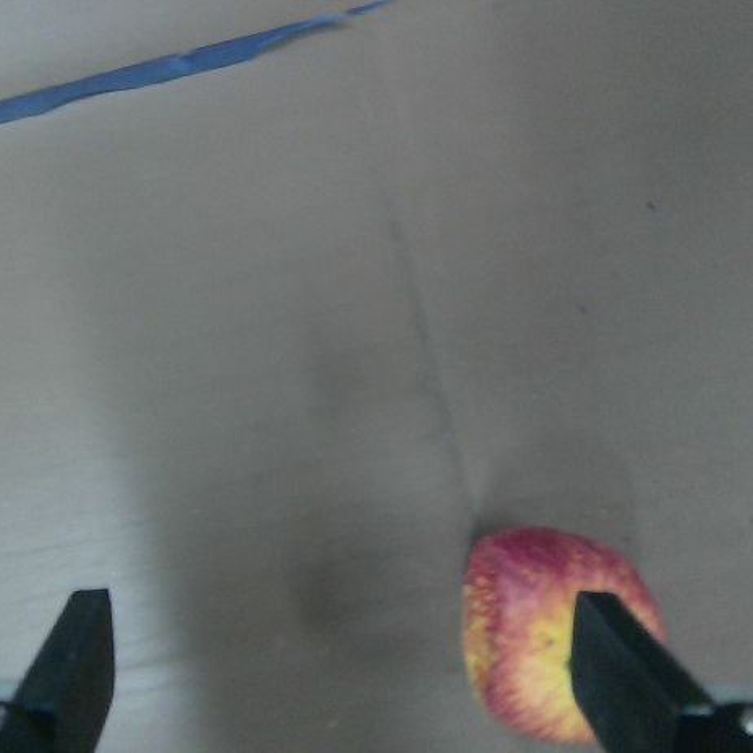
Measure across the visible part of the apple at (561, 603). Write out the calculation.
Physical span ~ 7.3 cm
Edges: (488, 709), (602, 544)
Span in the image = sqrt((602 - 488)**2 + (709 - 544)**2) = 201 px
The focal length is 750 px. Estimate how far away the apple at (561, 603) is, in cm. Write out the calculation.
Distance from the camera = focal length * physical span / span in the image = 750 * 7.3 / 201 = 27.2 cm
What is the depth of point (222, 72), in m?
0.319
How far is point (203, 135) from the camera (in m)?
0.319
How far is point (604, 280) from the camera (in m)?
0.312
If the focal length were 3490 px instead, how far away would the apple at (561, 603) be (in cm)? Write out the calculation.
Distance from the camera = focal length * physical span / span in the image = 3490 * 7.3 / 201 = 126.8 cm
